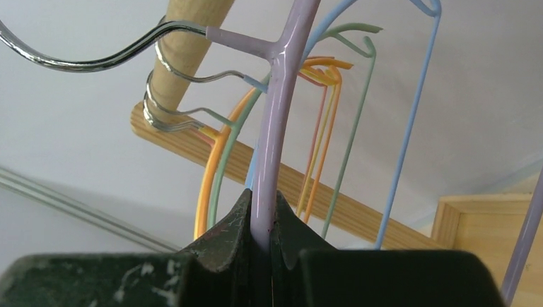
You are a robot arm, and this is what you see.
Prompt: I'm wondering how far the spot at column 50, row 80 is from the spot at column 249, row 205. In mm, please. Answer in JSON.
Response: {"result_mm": 633}

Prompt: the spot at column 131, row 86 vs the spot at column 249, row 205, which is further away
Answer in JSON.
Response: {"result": "spot at column 131, row 86"}

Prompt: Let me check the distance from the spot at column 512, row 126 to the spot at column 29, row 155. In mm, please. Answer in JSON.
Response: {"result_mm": 1012}

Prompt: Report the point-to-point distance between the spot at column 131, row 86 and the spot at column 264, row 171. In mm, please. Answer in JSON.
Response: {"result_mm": 540}

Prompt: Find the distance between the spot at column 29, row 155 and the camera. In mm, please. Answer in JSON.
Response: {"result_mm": 732}

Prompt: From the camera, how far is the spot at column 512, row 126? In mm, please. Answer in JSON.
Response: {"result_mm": 496}

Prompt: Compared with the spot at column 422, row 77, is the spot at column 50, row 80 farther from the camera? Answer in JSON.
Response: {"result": true}

